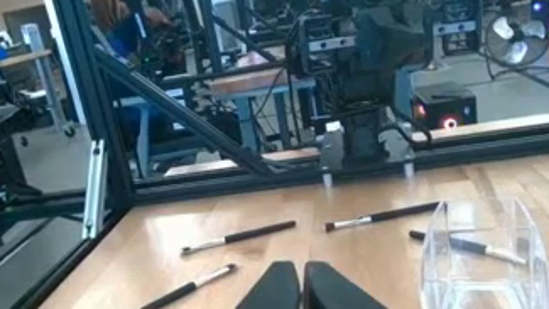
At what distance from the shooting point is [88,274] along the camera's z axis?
0.566 meters

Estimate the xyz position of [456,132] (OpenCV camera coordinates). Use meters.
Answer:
(0.243, -0.028, 0.752)

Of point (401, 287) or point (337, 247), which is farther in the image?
point (337, 247)

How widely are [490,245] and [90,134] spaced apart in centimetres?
45.7

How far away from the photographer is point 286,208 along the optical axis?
0.647m

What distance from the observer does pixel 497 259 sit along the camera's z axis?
0.466 metres

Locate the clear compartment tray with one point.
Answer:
(489, 284)

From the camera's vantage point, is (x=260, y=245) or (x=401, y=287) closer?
(x=401, y=287)

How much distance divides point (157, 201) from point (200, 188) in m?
0.064

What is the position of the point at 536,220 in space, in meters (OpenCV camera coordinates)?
(0.244, 0.062, 0.519)

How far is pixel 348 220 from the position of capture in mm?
588

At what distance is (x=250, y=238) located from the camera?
0.582 m

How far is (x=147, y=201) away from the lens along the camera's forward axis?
2.431ft

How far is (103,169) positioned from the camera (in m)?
0.636

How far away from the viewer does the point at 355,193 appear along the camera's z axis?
65.2 cm

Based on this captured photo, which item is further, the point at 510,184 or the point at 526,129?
the point at 526,129

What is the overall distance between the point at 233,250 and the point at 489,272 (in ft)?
0.805

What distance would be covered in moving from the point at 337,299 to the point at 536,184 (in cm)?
57.2
